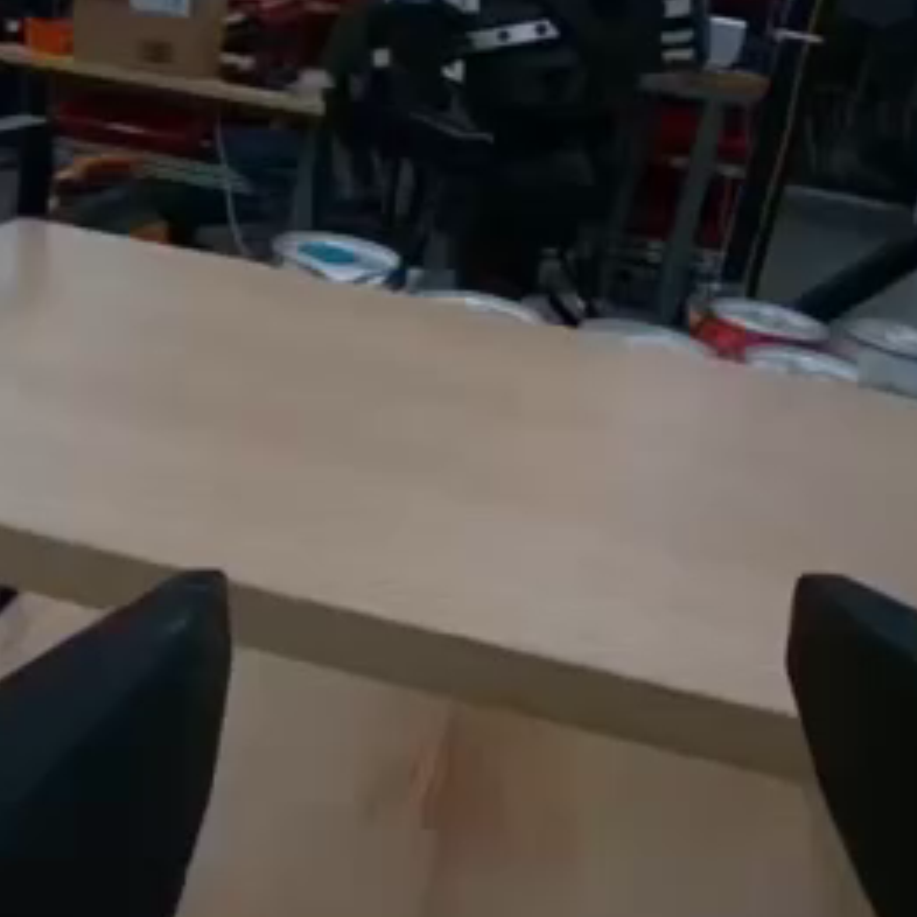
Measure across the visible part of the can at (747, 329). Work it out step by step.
Actual size ≈ 5.8 cm
Opposite edges: (698, 329), (824, 329)
Size in pixels = 824 - 698 = 126 px
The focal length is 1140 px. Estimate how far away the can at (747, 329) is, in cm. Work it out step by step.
Depth = focal length · actual size / size in pixels = 1140 · 5.8 / 126 = 52.5 cm
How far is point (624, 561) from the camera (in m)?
0.207
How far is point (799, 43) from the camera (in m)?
3.885
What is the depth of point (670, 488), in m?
0.242
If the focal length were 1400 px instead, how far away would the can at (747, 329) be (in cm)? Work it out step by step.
Depth = focal length · actual size / size in pixels = 1400 · 5.8 / 126 = 64.4 cm
